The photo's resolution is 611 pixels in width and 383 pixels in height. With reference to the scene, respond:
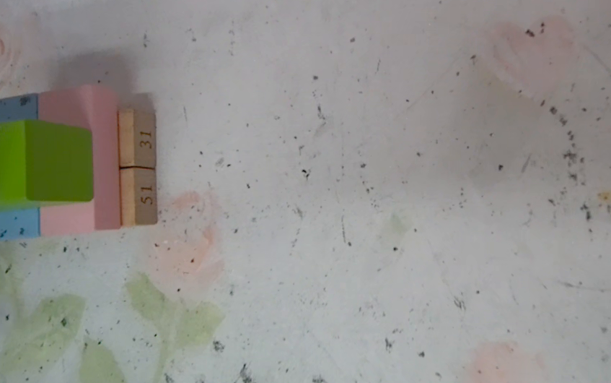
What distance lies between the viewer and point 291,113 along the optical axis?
0.739 ft

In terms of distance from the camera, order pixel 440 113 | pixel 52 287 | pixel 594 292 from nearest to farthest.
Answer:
pixel 594 292, pixel 440 113, pixel 52 287

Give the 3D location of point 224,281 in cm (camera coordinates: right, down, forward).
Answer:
(-3.4, 3.8, 23.7)

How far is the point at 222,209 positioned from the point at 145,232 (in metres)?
0.042

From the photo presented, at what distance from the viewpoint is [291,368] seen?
0.222 meters

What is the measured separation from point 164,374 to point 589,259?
19.6 centimetres

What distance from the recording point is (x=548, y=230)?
0.179m

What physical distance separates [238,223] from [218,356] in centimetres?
5.7

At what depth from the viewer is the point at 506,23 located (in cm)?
18.6

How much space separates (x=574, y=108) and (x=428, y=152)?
0.061 metres

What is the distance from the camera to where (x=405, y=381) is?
0.201 metres

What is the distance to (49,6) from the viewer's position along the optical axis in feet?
0.929

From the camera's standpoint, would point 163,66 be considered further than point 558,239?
Yes

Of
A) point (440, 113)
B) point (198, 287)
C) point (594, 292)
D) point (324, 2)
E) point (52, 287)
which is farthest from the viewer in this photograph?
point (52, 287)

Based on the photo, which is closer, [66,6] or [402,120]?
[402,120]

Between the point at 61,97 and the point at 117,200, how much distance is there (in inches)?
1.90

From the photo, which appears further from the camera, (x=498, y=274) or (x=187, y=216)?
(x=187, y=216)

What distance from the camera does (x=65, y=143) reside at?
0.218m

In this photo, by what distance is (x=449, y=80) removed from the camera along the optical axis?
19.6cm

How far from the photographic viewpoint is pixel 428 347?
19.7cm

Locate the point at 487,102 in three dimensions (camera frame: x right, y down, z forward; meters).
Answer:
(0.076, -0.034, 0.189)

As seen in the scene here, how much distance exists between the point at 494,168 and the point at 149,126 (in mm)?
163

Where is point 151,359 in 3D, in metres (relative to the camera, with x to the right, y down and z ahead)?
(-0.069, 0.073, 0.251)
